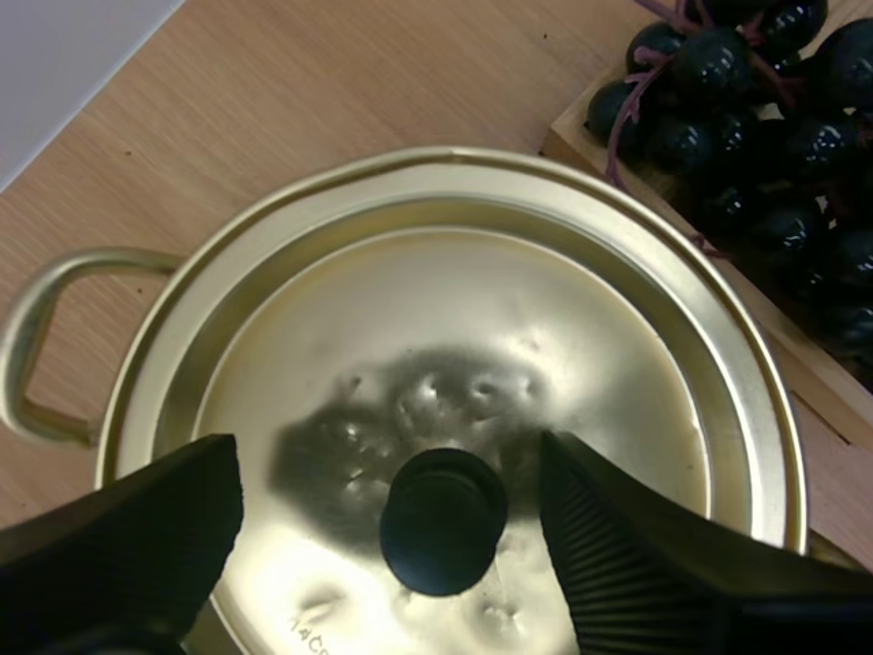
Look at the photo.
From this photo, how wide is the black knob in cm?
2.3
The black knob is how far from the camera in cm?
10.2
